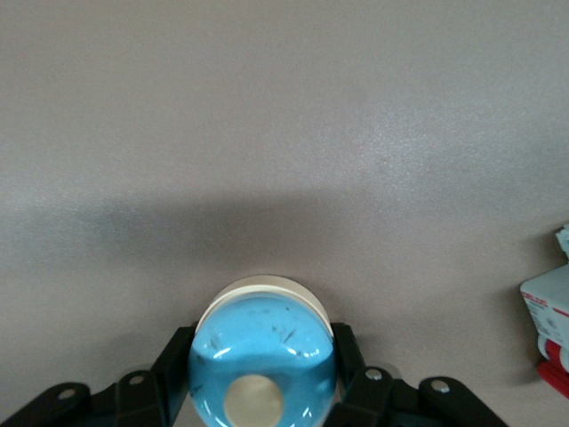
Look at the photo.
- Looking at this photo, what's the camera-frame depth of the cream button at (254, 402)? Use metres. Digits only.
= 0.114
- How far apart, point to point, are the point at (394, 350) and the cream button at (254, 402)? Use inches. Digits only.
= 2.8
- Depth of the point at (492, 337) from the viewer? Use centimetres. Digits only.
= 15.1
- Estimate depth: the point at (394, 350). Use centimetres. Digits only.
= 15.3
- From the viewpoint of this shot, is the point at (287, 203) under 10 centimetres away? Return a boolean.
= False
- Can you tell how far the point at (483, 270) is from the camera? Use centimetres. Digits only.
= 14.9
